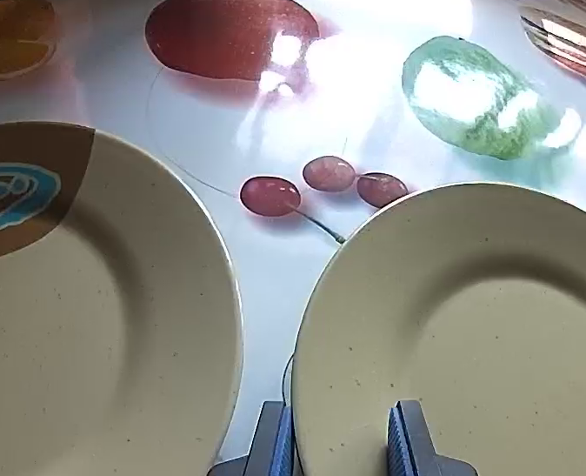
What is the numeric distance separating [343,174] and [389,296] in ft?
0.211

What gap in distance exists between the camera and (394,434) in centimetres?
10.7

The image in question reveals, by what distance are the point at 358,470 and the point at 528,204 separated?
106 mm

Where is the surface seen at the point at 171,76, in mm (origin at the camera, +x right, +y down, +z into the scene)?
(-52, -68, 215)

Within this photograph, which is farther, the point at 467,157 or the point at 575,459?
the point at 467,157

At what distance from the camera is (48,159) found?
0.527ft

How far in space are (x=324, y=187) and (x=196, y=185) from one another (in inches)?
1.78

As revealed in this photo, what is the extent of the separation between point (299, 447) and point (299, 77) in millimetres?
162

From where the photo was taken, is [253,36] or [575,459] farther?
[253,36]

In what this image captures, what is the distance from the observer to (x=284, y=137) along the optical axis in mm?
202

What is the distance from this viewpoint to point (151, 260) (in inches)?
5.83

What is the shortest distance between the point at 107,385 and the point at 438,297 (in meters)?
0.097

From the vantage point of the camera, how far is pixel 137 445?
4.66 inches

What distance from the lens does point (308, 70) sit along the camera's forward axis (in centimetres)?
22.9

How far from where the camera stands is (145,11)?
24.2 centimetres

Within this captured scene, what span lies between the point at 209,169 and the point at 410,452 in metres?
0.125

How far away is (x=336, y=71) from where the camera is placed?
9.10 inches

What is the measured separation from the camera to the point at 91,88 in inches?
8.07

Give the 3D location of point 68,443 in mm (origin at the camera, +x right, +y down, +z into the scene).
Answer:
(-58, 51, 120)

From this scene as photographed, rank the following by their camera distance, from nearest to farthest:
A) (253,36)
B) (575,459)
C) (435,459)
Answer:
(435,459)
(575,459)
(253,36)

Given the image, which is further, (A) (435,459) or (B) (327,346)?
(B) (327,346)

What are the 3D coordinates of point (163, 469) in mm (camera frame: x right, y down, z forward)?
(-31, 53, 113)

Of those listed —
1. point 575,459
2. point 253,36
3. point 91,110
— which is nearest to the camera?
point 575,459
